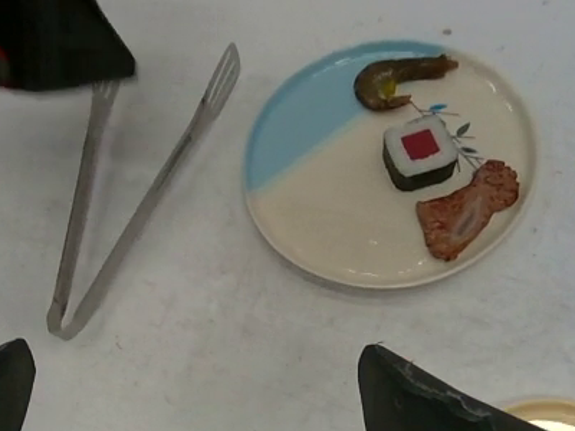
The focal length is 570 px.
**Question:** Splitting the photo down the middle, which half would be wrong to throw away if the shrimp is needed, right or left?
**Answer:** Right

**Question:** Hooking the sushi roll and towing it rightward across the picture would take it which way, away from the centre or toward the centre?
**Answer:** Away from the centre

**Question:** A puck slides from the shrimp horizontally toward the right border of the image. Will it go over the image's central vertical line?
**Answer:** No

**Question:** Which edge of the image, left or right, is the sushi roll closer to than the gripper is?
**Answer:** Right

